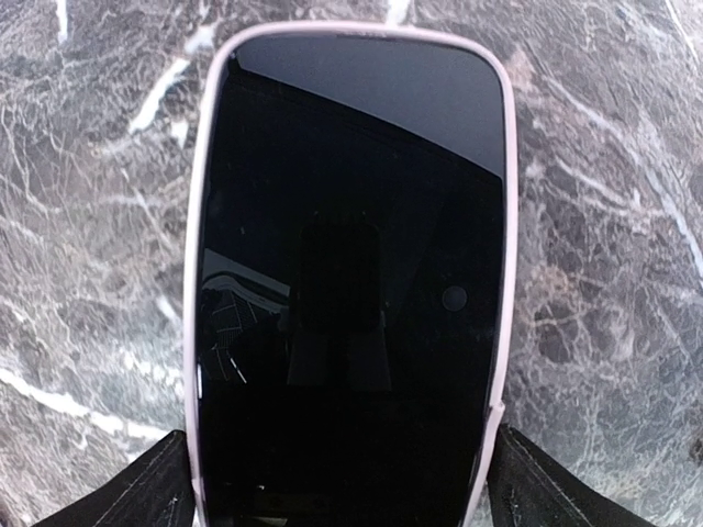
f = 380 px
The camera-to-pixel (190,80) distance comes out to four inches.
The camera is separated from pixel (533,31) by four inches.
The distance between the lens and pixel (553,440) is four inches.
